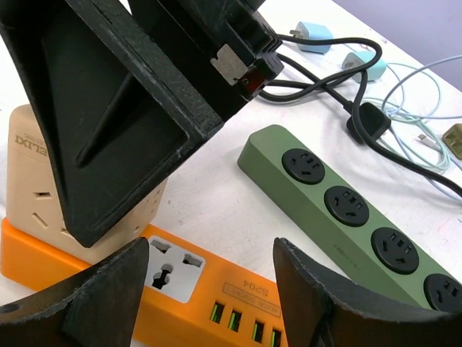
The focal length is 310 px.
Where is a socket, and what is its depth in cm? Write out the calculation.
Location: (345, 242)
Edges: (248, 141), (427, 300)
Apparent size = sqrt((427 - 248)^2 + (300 - 141)^2) = 239 px
True size: about 16.2 cm
Distance from the camera = focal length * true size / apparent size = 310 * 16.2 / 239 = 21.0 cm
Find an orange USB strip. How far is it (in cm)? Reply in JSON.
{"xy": [210, 314], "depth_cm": 14.3}
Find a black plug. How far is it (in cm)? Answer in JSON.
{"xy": [377, 123], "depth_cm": 31.5}
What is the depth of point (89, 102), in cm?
8.8
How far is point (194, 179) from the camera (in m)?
0.236
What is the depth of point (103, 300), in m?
0.093
